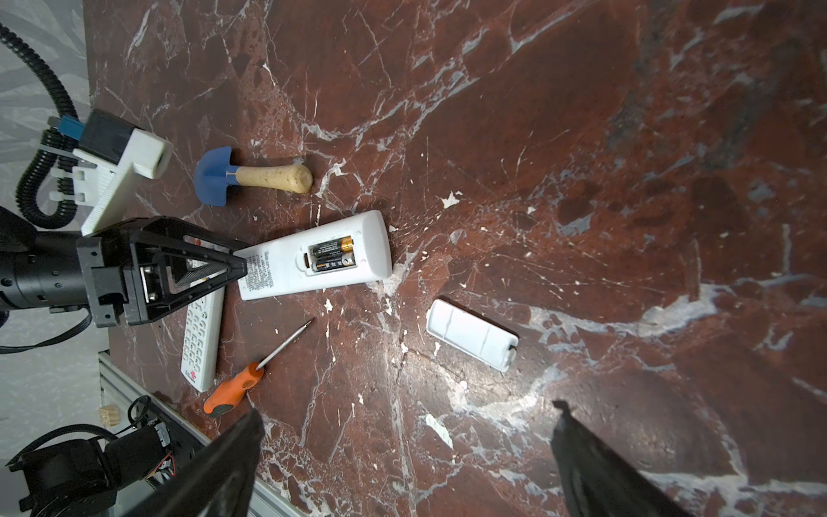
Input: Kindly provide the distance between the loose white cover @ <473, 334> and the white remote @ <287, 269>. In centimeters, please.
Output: 16.7 cm.
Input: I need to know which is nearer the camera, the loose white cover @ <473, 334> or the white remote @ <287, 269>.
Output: The loose white cover.
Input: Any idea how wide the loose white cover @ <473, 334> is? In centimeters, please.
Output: 2.5 cm.
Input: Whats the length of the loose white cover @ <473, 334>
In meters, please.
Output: 0.063 m.
